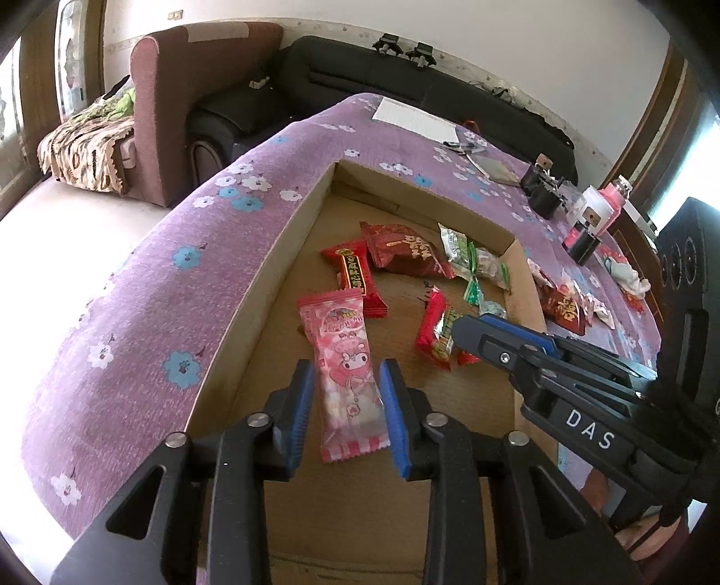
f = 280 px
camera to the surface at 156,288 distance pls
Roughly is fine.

15 cm, roughly.

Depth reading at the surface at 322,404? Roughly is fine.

Its depth is about 14 cm.

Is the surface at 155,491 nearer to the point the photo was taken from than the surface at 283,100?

yes

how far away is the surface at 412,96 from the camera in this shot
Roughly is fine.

Depth: 113 cm.

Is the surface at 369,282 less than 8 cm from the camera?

no

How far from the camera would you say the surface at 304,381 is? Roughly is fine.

Close to 10 cm.

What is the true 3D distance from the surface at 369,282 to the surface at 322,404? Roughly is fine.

It comes to 8 cm.

